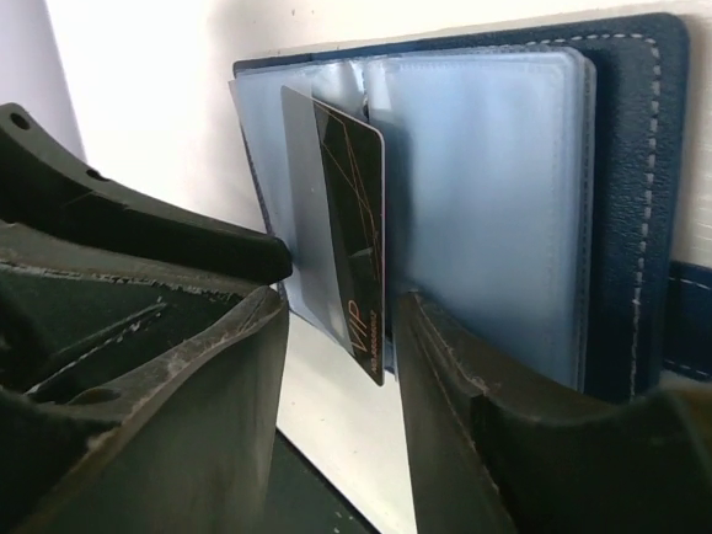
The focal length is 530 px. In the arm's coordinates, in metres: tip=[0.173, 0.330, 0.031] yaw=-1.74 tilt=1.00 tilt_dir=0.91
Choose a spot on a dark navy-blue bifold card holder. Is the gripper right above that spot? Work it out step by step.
Dark navy-blue bifold card holder: at (685, 319)
Going straight down, the gripper lands at: (370, 290)
Error right in the image: about 0.075 m
Error up in the image: about 0.028 m (measured parallel to the ground, though from here the point appears below the landing spot)
Image right, in the arm's axes = (cos(yaw), sin(yaw)) = (cos(-1.74), sin(-1.74)) = (-0.168, -0.986)
Image up, in the arm's axes = (-sin(yaw), cos(yaw)) = (0.986, -0.168)
Move = error right * image right + error up * image up = 0.075 * (-0.168, -0.986) + 0.028 * (0.986, -0.168) = (0.015, -0.079) m
New position = tip + move = (0.173, 0.330) + (0.015, -0.079) = (0.188, 0.251) m
Length of the move = sqrt(0.015^2 + (-0.079)^2) = 0.080 m
Lined up (within 0.02 m)? 0.080 >= 0.02, so no
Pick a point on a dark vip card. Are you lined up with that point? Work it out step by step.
Dark vip card: at (348, 139)
Going straight down, the gripper lands at: (370, 290)
Error right in the image: about -0.010 m
Error up in the image: about 0.043 m
Image right, in the arm's axes = (cos(yaw), sin(yaw)) = (cos(-1.74), sin(-1.74)) = (-0.168, -0.986)
Image up, in the arm's axes = (-sin(yaw), cos(yaw)) = (0.986, -0.168)
Move = error right * image right + error up * image up = -0.010 * (-0.168, -0.986) + 0.043 * (0.986, -0.168) = (0.044, 0.003) m
New position = tip + move = (0.173, 0.330) + (0.044, 0.003) = (0.217, 0.333) m
Length of the move = sqrt(0.044^2 + 0.003^2) = 0.044 m
Lined up (within 0.02 m)? 0.044 >= 0.02, so no
